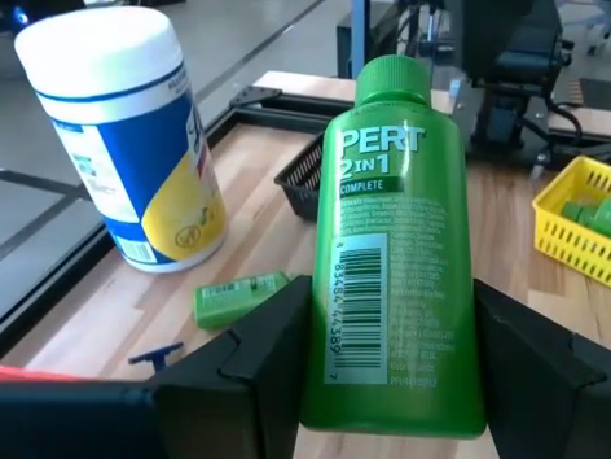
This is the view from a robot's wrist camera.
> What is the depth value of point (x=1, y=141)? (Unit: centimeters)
Approximately 262.0 centimeters
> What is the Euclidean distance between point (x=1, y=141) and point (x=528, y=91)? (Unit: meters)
Approximately 2.983 meters
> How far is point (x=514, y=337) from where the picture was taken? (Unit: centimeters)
Approximately 7.2 centimeters
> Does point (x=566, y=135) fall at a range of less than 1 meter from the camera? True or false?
True
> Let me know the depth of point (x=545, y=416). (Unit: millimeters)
Approximately 63 millimeters
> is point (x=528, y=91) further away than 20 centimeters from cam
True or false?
True
